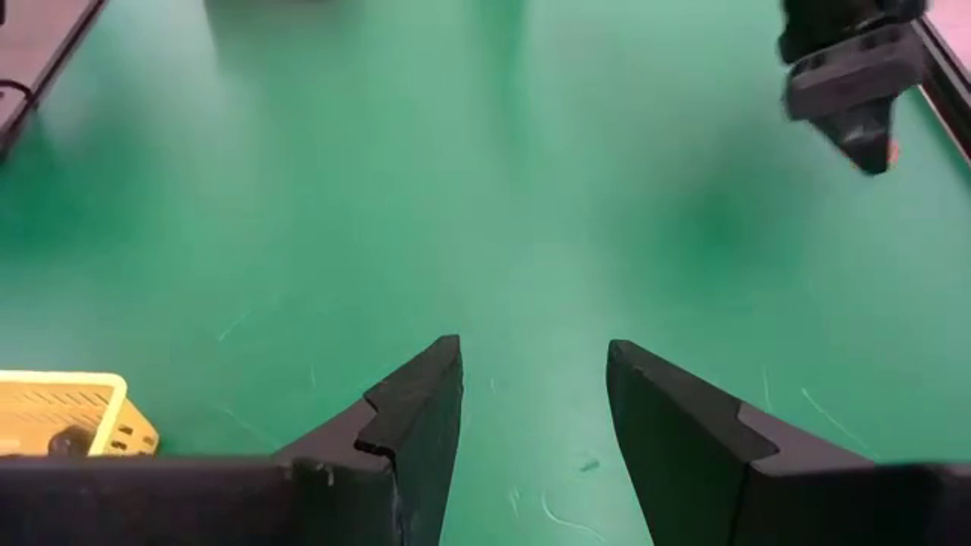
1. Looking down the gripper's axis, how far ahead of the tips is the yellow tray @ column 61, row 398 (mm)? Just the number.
96
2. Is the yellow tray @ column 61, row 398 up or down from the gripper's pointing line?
down
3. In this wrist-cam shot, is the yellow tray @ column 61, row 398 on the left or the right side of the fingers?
left
